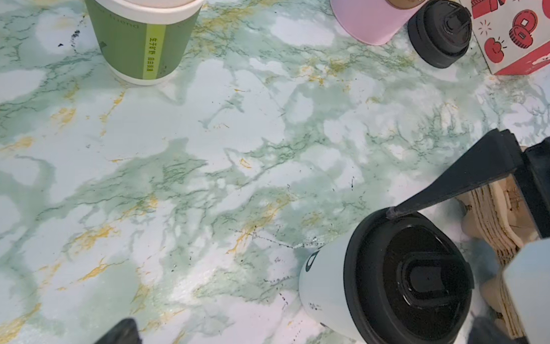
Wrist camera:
From the camera, how far is the lone black lid near (438, 32)?
a) 433 millimeters
b) 911 millimeters
a) 433 millimeters
What is the true 3D distance from point (507, 153) to point (330, 28)?
a) 161 millimeters
b) 306 millimeters
b) 306 millimeters
Report the depth value at point (80, 251).
a) 254 millimeters
b) 170 millimeters
c) 380 millimeters
d) 569 millimeters
a) 254 millimeters
